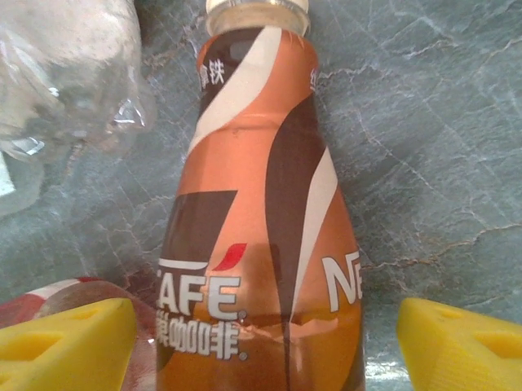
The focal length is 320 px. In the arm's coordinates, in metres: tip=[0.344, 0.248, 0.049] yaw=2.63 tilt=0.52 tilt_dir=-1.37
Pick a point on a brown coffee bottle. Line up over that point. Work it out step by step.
Brown coffee bottle: pixel (261, 229)
Going straight down, the gripper lands at: (265, 312)
Offset right in the picture ~ 0.006 m
Offset up in the picture ~ 0.028 m
Picture right, in the arm's axes = (cos(yaw), sin(yaw)) = (cos(2.63), sin(2.63)) = (-0.872, 0.490)
Picture up, in the arm's axes = (-sin(yaw), cos(yaw)) = (-0.490, -0.872)
Move = offset right * picture right + offset up * picture up = 0.006 * (-0.872, 0.490) + 0.028 * (-0.490, -0.872) = (-0.019, -0.021) m
New position = tip + move = (0.344, 0.248) + (-0.019, -0.021) = (0.325, 0.227) m
Length of the move = sqrt((-0.019)**2 + (-0.021)**2) = 0.028 m
Already lined up (within 0.02 m)? 0.028 >= 0.02, so no
